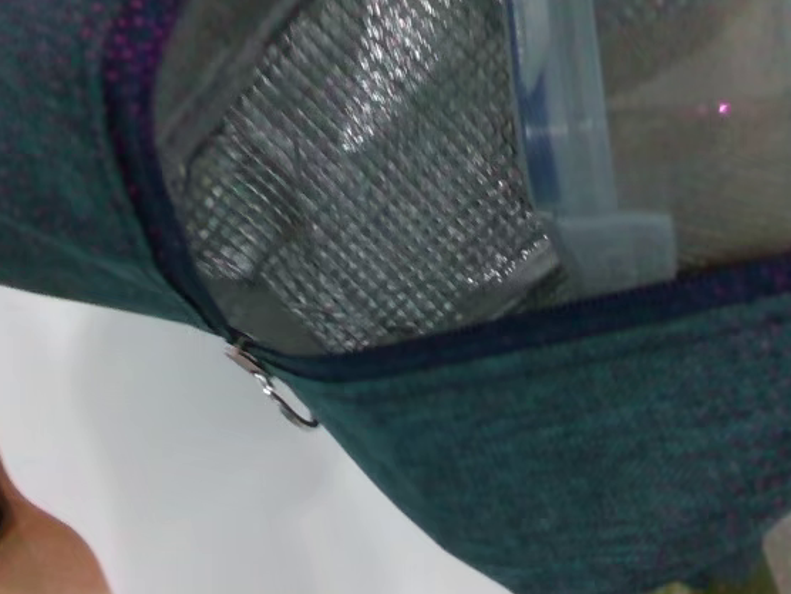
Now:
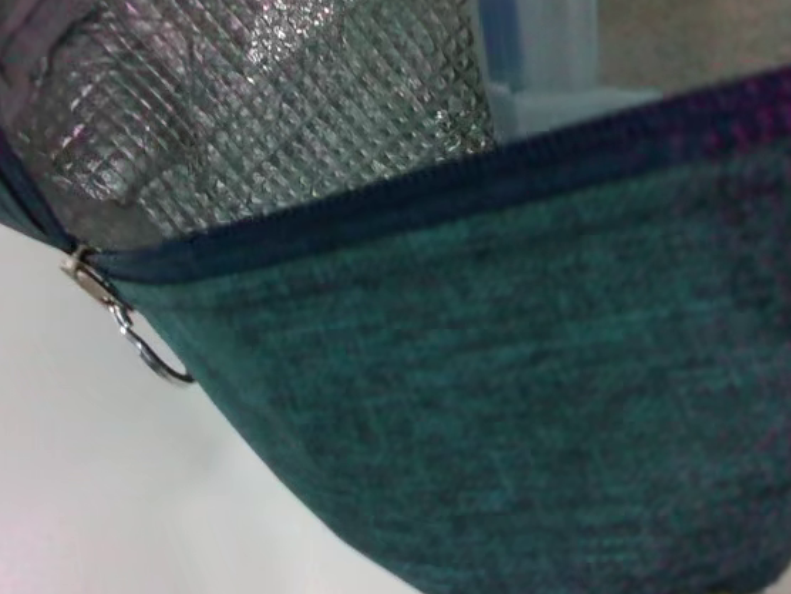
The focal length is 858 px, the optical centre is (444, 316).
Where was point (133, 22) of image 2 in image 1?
[250, 132]
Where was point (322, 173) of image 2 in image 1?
[405, 239]
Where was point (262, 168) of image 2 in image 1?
[357, 239]
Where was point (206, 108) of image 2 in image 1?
[311, 195]
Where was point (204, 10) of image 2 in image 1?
[305, 118]
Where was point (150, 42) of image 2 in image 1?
[264, 146]
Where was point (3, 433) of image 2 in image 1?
[150, 460]
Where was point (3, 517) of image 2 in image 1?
[153, 530]
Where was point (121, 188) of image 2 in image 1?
[249, 268]
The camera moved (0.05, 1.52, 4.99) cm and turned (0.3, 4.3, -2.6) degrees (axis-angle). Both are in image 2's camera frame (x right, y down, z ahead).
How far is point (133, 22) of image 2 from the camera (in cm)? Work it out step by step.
Same point in image 1: (250, 132)
Lens distortion: small
Corrected for the turn = (250, 132) rotated by (-0.3, -4.3, 2.6) degrees = (190, 123)
Disparity in y = 123 - 22 = 101 px
Pixels from centre = 123 - 316 = -193 px
Depth = (focal length * move down - pixels from centre * move ahead) / disparity = (858 * 1.52 - (-193) * 4.99) / 101 = (1304.16 - (-963.07)) / 101 = 2267.23 / 101 = 22.4 cm
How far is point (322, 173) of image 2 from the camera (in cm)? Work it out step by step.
Same point in image 1: (405, 239)
Lens distortion: small
Corrected for the turn = (405, 239) rotated by (-0.3, -4.3, 2.6) degrees = (344, 240)
Disparity in y = 240 - 173 = 67 px
Pixels from centre = 240 - 316 = -76 px
Depth = (focal length * move down - pixels from centre * move ahead) / disparity = (858 * 1.52 - (-76) * 4.99) / 67 = (1304.16 - (-379.24)) / 67 = 1683.4 / 67 = 25.1 cm
